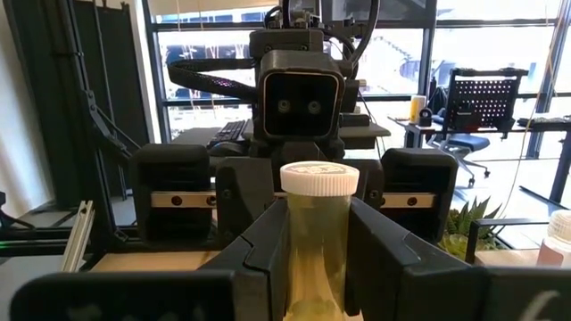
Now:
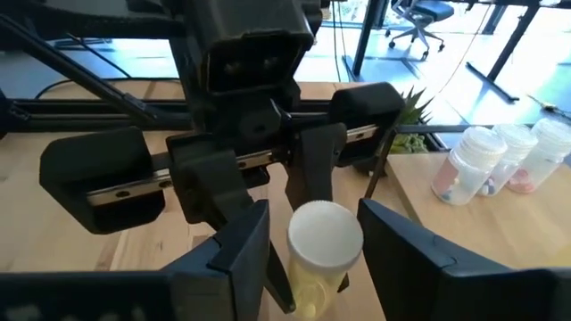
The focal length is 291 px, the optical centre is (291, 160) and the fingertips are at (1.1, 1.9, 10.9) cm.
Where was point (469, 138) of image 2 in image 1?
[561, 219]
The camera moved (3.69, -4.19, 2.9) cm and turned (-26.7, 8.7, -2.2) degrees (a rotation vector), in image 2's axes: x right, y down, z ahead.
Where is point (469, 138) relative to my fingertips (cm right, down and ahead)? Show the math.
Same point in image 1: (561, 219)
Lens distortion: small
Corrected for the turn = (561, 219) rotated by (26.7, -8.7, 2.2) degrees = (491, 90)
Parallax in y = 90 - 138 = -48 px
Pixels from centre = 90 - 160 = -70 px
Depth = (focal length × move down - pixels from centre × move ahead) / parallax = (291 × (-4.19) - (-70) × 2.9) / (-48) = (-1219.29 - (-203)) / (-48) = -1016.29 / (-48) = 21.2 cm
Right of the camera = (x - centre x) × depth / focal length = (469 - 291) × 21.2 / 291 = 13.0 cm
Down from the camera = (y - centre y) × depth / focal length = (138 - 160) × 21.2 / 291 = -1.6 cm
From the fingertips = (right, down, depth) - fingertips = (13.0, -1.6, 21.2) - (1.1, 1.9, 10.9) = (11.9, -3.5, 10.3) cm
Would closing now pinch that exact spot? no
